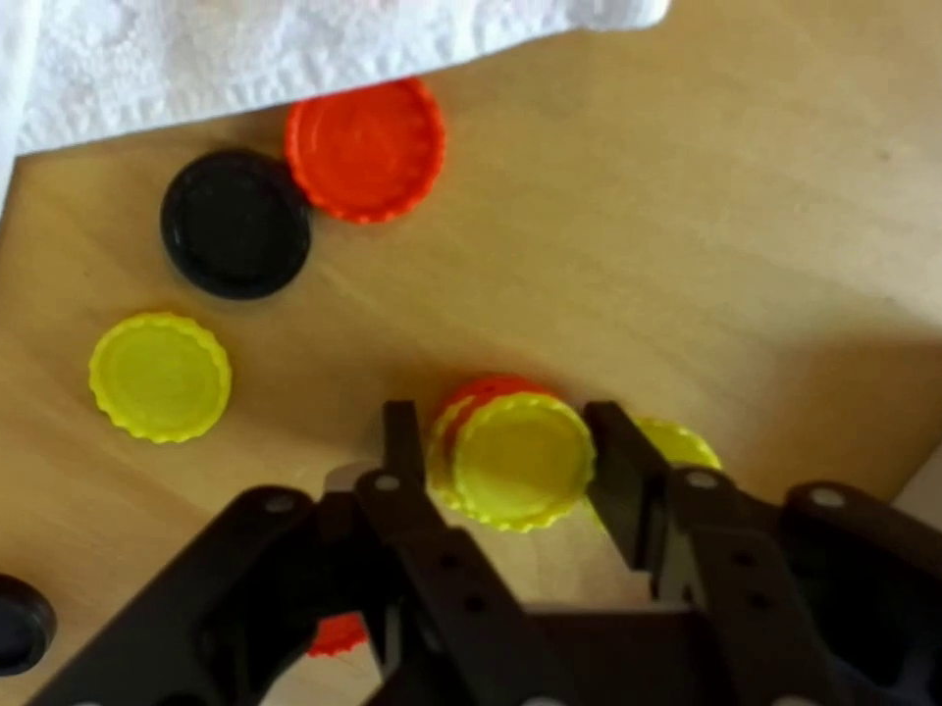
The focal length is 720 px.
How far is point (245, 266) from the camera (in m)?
0.154
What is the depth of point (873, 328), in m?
0.163
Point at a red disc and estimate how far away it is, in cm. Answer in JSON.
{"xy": [364, 149], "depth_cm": 14.4}
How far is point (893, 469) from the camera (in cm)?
17.8
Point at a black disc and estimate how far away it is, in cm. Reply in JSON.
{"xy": [236, 223], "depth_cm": 15.0}
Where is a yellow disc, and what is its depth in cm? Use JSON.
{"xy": [525, 462], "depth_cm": 15.6}
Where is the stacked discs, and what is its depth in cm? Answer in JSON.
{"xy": [495, 385], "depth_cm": 16.3}
